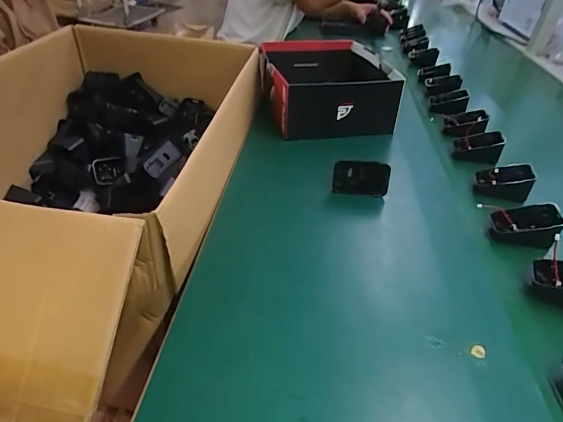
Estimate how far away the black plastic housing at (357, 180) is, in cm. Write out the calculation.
Edge pixels: (332, 175), (389, 180)
Actual size ≈ 7.2 cm
Size in the image = √((389 - 332)² + (180 - 175)²) = 57 px
Focal length ≈ 400 px
Depth = focal length · actual size / size in the image = 400 · 7.2 / 57 = 50.5 cm
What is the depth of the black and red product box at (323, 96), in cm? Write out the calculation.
Edge pixels: (262, 81), (405, 81)
Actual size ≈ 25.3 cm
Size in the image = 405 - 262 = 143 px
Depth = focal length · actual size / size in the image = 400 · 25.3 / 143 = 70.8 cm
